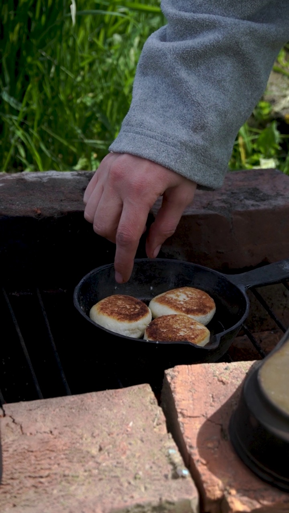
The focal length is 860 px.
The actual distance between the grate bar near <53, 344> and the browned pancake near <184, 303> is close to 0.145 meters.
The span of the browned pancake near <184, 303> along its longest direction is 0.069 meters.
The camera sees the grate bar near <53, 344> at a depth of 0.895 meters.
